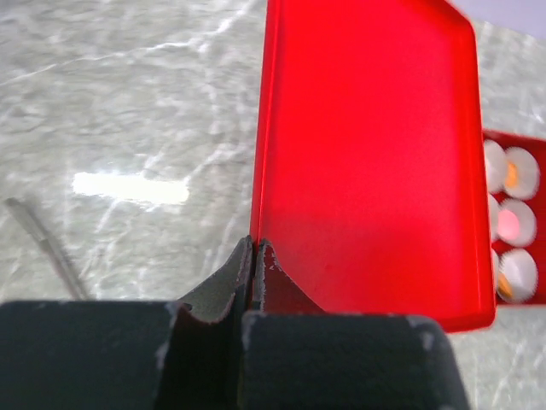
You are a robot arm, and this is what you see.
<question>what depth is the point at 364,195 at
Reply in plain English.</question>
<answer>From the viewpoint of this photo, the point at 364,195 is 20.6 centimetres away.</answer>
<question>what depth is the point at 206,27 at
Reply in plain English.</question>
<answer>From the viewpoint of this photo, the point at 206,27 is 42.8 centimetres away.</answer>
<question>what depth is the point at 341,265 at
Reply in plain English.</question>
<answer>From the viewpoint of this photo, the point at 341,265 is 18.9 centimetres away.</answer>
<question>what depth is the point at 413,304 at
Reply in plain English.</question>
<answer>From the viewpoint of this photo, the point at 413,304 is 21.2 centimetres away.</answer>
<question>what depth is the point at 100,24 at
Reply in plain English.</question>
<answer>From the viewpoint of this photo, the point at 100,24 is 39.5 centimetres away.</answer>
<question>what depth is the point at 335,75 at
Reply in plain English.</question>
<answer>From the viewpoint of this photo, the point at 335,75 is 20.7 centimetres away.</answer>
